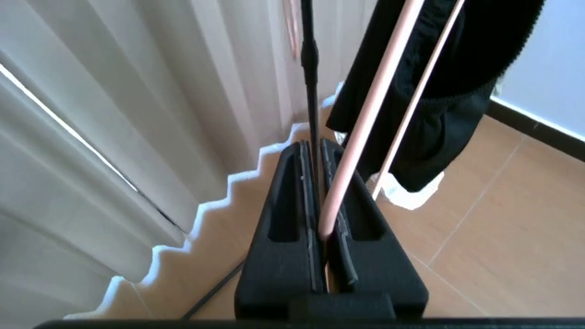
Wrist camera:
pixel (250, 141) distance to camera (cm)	117.5
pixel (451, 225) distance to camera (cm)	115.5
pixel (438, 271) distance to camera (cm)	107.2
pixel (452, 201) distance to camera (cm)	120.9
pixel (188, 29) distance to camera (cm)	71.8
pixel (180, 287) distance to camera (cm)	111.3
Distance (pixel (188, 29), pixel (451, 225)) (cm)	111.6
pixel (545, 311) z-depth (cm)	96.8
